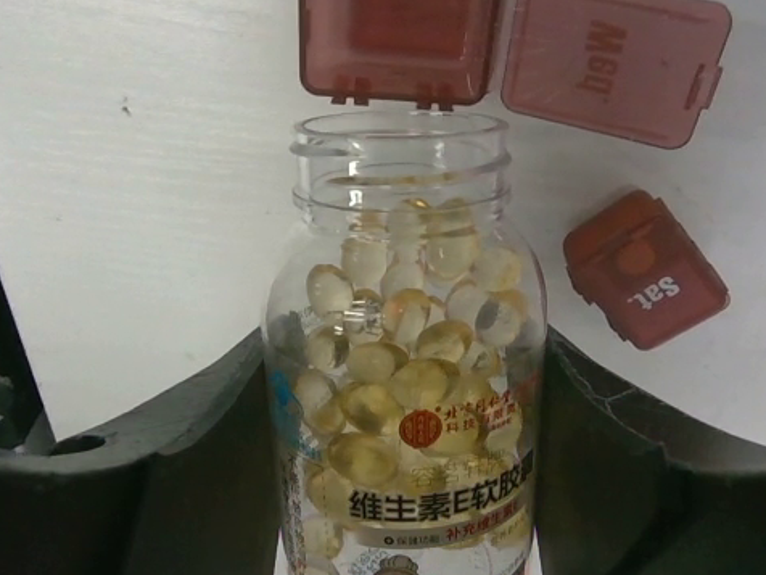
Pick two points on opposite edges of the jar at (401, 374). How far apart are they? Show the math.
Physical span: about 4.8 cm
Edge pixels: (267, 374), (541, 374)
Span in pixels = 541 - 267 = 274 px
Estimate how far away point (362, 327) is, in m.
0.098
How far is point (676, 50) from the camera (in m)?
0.112
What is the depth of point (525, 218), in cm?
17.2
